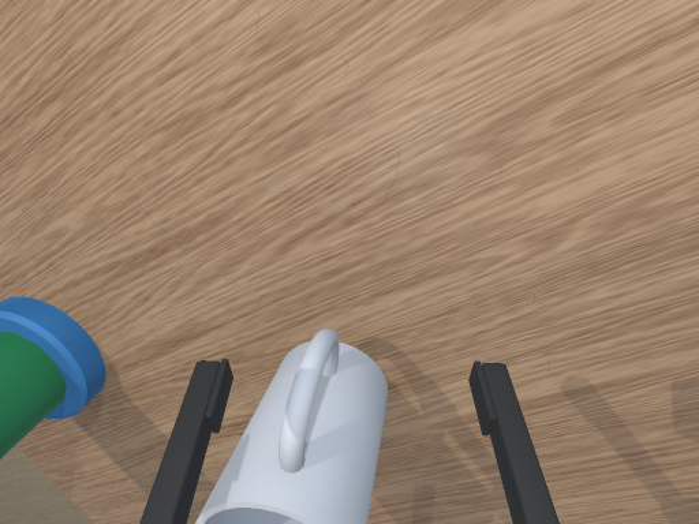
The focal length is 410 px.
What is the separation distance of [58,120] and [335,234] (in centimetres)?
15.3

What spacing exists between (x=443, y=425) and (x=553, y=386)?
6.7 centimetres

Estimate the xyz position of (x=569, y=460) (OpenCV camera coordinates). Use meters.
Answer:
(0.127, 0.115, 0.239)

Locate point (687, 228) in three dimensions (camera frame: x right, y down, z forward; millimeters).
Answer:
(142, -14, 174)

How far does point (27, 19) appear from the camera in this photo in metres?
0.19

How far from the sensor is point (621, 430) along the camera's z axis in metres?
0.22

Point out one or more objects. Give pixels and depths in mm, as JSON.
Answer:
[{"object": "mug", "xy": [329, 445], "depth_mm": 176}]

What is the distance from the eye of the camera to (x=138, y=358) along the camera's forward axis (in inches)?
10.80

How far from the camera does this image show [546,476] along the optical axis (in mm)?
247

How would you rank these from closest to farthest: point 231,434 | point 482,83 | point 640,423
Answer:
point 482,83, point 640,423, point 231,434

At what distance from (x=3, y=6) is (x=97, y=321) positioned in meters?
0.17

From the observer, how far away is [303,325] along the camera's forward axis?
23.5 cm

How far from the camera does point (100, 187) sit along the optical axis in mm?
223

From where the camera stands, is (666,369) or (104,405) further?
(104,405)

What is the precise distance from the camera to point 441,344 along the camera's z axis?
22.2 centimetres

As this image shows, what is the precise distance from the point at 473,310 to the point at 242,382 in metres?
0.15

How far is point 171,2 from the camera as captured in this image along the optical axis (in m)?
0.18
